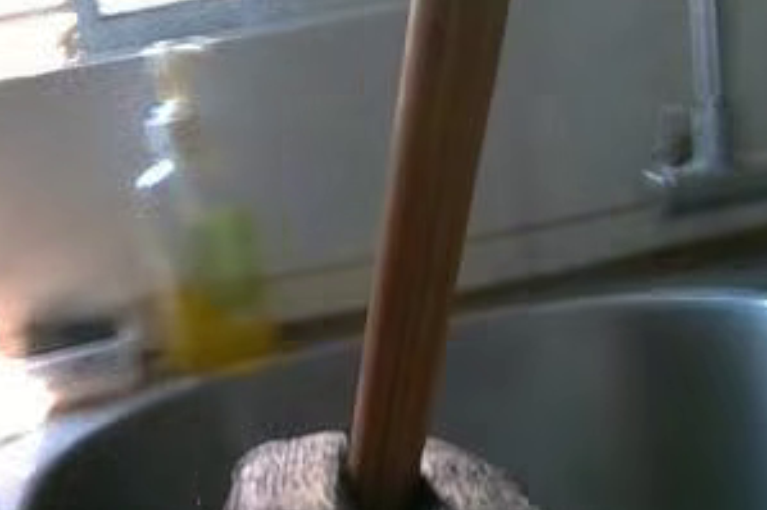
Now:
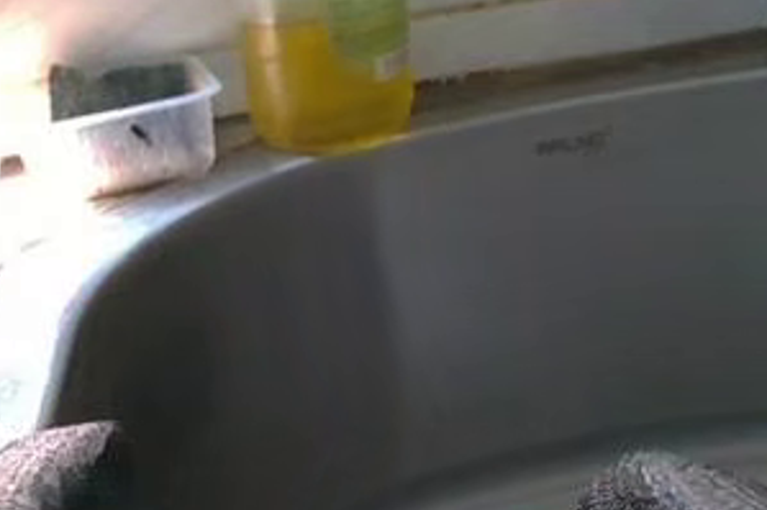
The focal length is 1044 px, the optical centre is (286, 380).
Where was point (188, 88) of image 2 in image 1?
[116, 337]
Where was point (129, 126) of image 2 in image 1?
[77, 362]
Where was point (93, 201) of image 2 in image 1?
[53, 410]
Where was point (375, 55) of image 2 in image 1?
[239, 310]
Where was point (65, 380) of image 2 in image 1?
out of view
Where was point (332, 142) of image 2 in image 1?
[215, 368]
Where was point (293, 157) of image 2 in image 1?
[189, 380]
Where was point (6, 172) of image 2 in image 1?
out of view
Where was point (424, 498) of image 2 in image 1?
out of view
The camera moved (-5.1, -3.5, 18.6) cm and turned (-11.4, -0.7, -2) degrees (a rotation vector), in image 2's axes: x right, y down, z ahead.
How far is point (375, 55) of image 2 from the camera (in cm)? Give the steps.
Same point in image 1: (239, 310)
Lens distortion: small
Corrected for the turn = (239, 310) rotated by (11.4, 0.7, 2) degrees = (257, 94)
Parallax in x = 257 - 375 = -118 px
Pixels from centre = 257 - 286 = -29 px
Depth = (focal length * move right - pixels from centre * move ahead) / parallax = (1044 * (-5.1) - (-29) * 18.6) / (-118) = (-5324.4 - (-539.4)) / (-118) = -4785 / (-118) = 40.6 cm
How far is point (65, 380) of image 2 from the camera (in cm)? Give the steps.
Same point in image 1: out of view, so can't triangulate
Depth by eye ~ 28.2 cm
